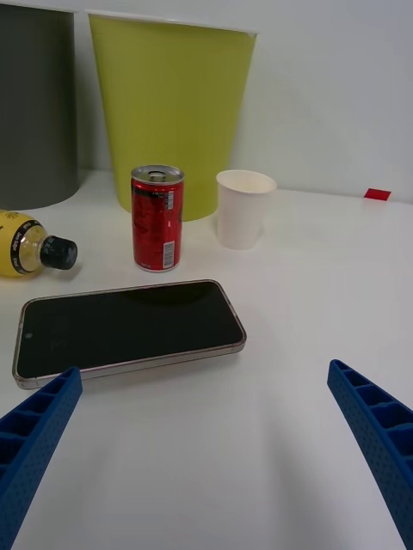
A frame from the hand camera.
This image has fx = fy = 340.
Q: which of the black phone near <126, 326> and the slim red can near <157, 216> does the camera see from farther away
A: the slim red can
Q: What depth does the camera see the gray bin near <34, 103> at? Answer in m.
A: around 0.392 metres
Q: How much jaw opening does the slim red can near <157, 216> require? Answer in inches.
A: around 2.0 inches
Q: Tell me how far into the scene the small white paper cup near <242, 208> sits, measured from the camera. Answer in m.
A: around 0.387 metres
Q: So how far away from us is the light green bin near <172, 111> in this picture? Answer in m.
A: around 0.379 metres
